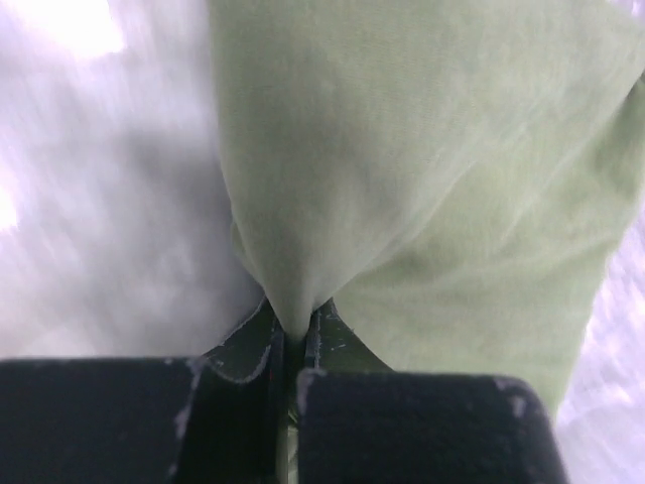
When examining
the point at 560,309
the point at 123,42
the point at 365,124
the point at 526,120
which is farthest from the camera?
the point at 560,309

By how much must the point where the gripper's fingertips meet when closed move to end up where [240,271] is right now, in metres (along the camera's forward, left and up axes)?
(0.010, 0.027, 0.007)

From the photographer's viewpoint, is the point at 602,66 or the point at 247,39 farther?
the point at 602,66

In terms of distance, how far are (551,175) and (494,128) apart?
0.06m

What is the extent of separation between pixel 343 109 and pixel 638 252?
0.886ft

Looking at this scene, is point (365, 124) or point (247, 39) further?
point (365, 124)

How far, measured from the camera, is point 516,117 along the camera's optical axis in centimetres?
18.7

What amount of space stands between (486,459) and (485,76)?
0.18m

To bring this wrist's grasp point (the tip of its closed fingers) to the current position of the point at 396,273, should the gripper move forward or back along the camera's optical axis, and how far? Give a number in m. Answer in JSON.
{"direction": "forward", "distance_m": 0.035}

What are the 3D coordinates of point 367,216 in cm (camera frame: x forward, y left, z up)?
(16.1, -1.9, 1.2)

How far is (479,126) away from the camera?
0.18 metres

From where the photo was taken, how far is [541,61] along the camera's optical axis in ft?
0.60

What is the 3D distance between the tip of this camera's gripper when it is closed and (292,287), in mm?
20

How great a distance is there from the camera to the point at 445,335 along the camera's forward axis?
0.717ft

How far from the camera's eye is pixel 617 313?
0.30m

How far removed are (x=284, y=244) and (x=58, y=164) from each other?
0.247 ft

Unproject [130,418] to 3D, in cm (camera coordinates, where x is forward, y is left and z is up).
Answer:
(3.1, 1.5, -1.4)

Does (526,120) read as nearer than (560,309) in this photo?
Yes

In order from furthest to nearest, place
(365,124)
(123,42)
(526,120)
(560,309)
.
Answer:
1. (560,309)
2. (526,120)
3. (365,124)
4. (123,42)

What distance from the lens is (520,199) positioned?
0.667 feet

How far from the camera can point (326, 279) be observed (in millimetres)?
141

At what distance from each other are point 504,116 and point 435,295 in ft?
0.30

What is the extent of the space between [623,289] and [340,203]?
0.27m

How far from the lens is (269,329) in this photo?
97mm

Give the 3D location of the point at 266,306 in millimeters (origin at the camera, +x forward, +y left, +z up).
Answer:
(117, 16, -18)

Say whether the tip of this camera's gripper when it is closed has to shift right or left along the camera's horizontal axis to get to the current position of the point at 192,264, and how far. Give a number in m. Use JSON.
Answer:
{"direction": "left", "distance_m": 0.043}

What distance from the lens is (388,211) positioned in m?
0.17
